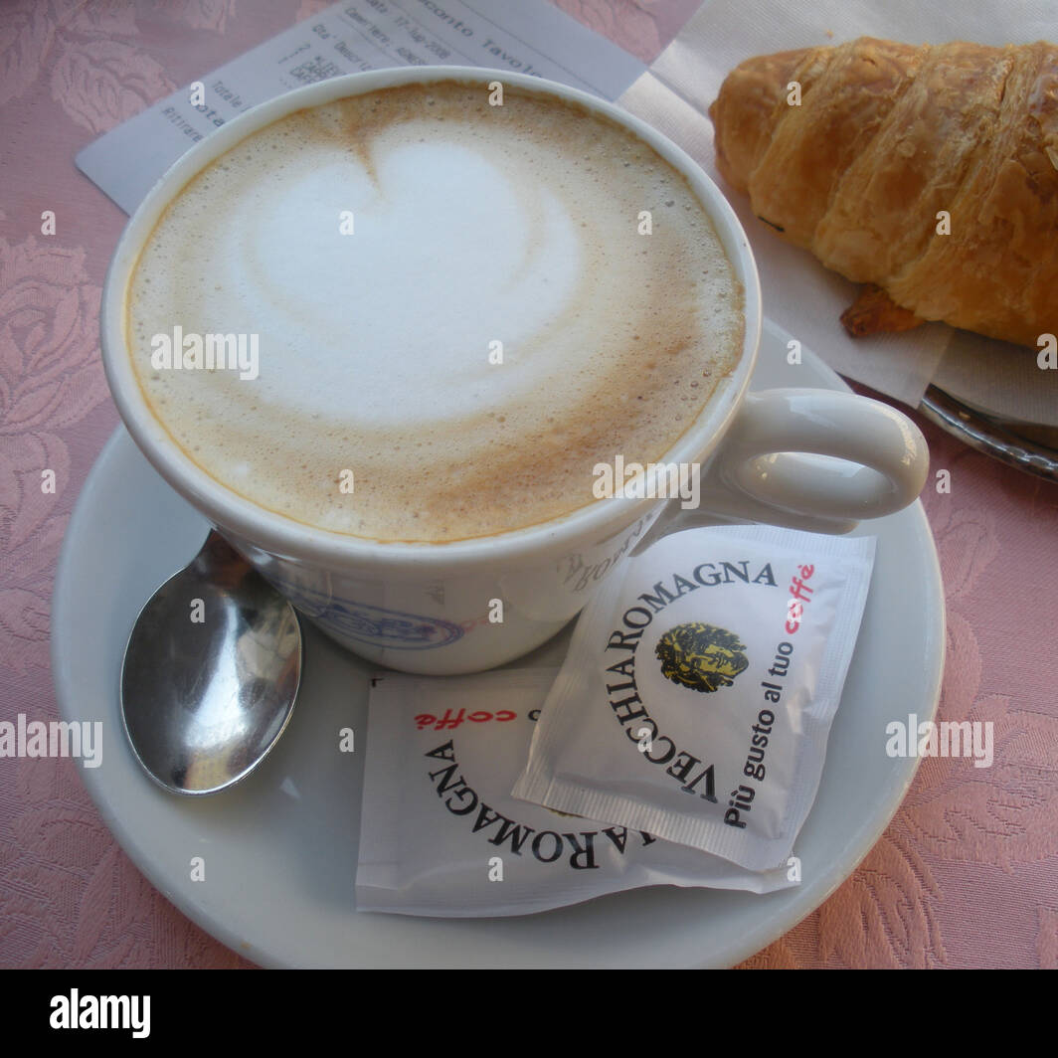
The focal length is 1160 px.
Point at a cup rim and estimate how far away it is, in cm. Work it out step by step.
Pixel: (406, 553)
Edges: (106, 371), (758, 319)
Apparent size = √((758 − 106)² + (371 − 319)²) = 654 px
Real size ≈ 9.5 cm
Depth = focal length × real size ÷ apparent size = 1160 × 9.5 ÷ 654 = 16.9 cm
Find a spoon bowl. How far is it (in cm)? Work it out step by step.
Pixel: (210, 673)
Edges: (184, 792), (236, 551)
Apparent size = √((236 − 184)² + (792 − 551)²) = 247 px
Real size ≈ 4.4 cm
Depth = focal length × real size ÷ apparent size = 1160 × 4.4 ÷ 247 = 20.7 cm
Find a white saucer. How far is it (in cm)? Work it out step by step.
Pixel: (322, 787)
Edges: (64, 715), (910, 780)
Apparent size = √((910 − 64)² + (780 − 715)²) = 848 px
Real size ≈ 14.2 cm
Depth = focal length × real size ÷ apparent size = 1160 × 14.2 ÷ 848 = 19.4 cm
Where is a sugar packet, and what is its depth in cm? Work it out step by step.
Pixel: (478, 820)
Edges: (366, 758), (785, 886)
Apparent size = √((785 − 366)² + (886 − 758)²) = 438 px
Real size ≈ 7.3 cm
Depth = focal length × real size ÷ apparent size = 1160 × 7.3 ÷ 438 = 19.3 cm
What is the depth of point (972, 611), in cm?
24.8
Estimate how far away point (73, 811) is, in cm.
20.9
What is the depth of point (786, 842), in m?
0.189
